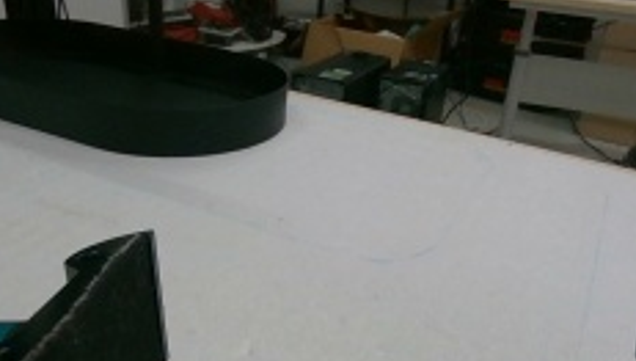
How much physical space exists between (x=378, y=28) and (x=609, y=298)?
2732 millimetres

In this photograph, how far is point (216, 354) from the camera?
0.676 feet

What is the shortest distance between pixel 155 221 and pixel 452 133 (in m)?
0.234

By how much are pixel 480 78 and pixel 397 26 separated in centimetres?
45.7

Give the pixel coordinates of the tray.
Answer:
[97, 89]

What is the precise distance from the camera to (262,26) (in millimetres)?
3155

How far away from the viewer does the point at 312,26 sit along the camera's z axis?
2.800 metres

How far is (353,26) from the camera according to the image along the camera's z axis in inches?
113.63

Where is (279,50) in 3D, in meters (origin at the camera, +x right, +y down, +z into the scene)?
(-0.195, -0.662, 3.184)

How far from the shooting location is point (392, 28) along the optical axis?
2.854m

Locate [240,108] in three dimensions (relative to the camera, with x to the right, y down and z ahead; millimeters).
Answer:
(-46, -42, 368)

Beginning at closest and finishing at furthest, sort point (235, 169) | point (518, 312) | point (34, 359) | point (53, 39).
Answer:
point (34, 359)
point (518, 312)
point (235, 169)
point (53, 39)

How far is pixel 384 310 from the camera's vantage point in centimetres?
23.5

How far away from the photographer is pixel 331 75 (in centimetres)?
169.6

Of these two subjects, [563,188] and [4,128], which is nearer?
[563,188]

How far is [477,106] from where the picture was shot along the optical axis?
2.746 meters

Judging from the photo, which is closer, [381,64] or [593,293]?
[593,293]

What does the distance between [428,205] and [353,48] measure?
2.426 meters
